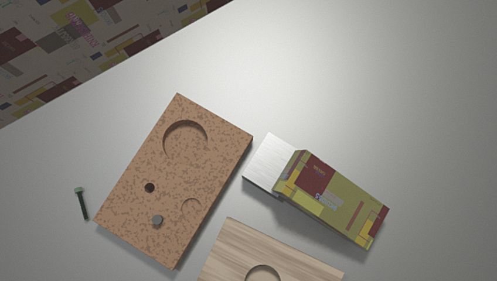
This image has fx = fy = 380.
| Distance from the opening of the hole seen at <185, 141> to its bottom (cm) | 1.2 |
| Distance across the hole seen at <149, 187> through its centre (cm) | 1.1 |
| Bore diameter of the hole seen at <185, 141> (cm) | 4.8 |
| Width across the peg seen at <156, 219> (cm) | 1.0 |
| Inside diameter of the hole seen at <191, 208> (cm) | 2.1 |
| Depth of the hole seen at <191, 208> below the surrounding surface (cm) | 0.3 |
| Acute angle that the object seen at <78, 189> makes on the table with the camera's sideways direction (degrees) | 69 |
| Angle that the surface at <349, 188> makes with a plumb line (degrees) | 72 |
